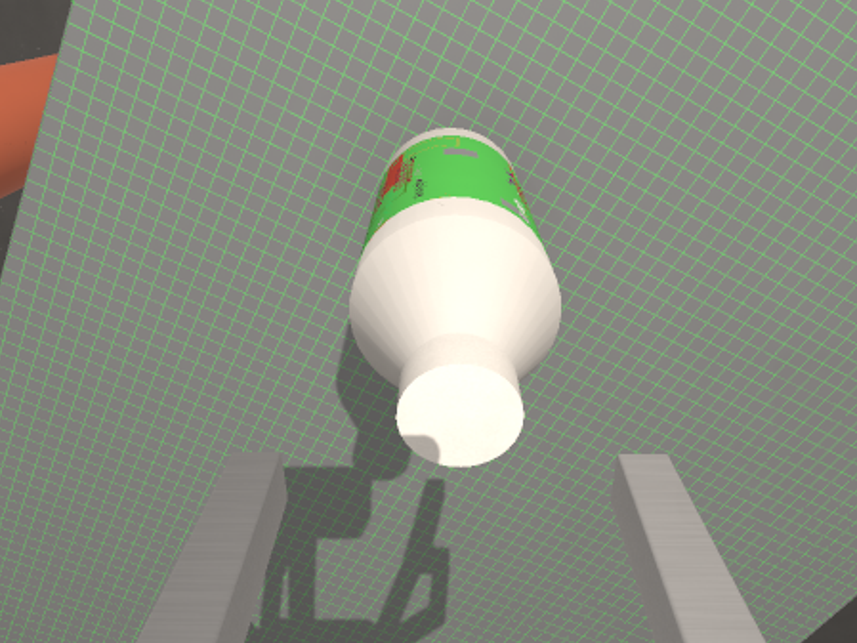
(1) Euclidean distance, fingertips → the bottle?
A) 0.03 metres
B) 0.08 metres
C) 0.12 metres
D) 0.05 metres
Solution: D) 0.05 metres
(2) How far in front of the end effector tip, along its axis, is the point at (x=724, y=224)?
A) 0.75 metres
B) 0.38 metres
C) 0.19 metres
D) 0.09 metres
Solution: C) 0.19 metres
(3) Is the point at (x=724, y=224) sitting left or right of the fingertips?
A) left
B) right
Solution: B) right
